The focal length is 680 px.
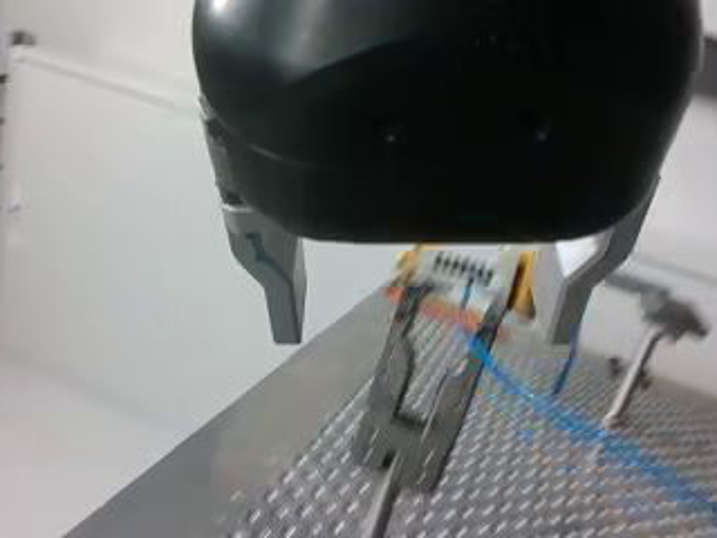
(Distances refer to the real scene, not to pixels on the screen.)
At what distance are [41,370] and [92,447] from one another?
0.306m

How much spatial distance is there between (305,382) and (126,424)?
1.158 meters

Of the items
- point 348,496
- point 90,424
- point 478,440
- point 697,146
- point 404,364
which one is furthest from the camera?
point 90,424

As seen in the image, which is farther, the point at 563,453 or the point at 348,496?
the point at 563,453

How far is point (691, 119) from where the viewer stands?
1277 millimetres

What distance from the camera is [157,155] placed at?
1.382 metres

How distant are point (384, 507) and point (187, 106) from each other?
3.988 feet

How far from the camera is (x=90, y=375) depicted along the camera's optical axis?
61.73 inches

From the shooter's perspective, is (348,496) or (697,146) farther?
(697,146)

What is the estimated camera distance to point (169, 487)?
0.354 meters

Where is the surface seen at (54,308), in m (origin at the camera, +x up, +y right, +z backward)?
(-0.090, -0.689, -1.561)

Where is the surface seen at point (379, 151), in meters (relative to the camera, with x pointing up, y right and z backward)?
(0.014, 0.003, -0.084)

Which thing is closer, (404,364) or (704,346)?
(404,364)

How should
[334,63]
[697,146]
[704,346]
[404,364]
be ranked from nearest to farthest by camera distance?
[334,63], [404,364], [704,346], [697,146]

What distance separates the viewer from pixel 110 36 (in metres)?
1.645

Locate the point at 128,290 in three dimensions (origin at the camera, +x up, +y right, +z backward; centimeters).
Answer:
(-4.6, -49.6, -148.2)

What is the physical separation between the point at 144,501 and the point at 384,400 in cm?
17.8

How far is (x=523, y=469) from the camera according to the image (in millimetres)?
458

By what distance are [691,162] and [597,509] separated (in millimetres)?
1043

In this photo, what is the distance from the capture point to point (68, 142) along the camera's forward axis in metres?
1.451

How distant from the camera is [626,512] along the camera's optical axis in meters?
0.443

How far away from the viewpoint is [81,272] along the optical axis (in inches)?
59.56

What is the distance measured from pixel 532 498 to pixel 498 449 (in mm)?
52
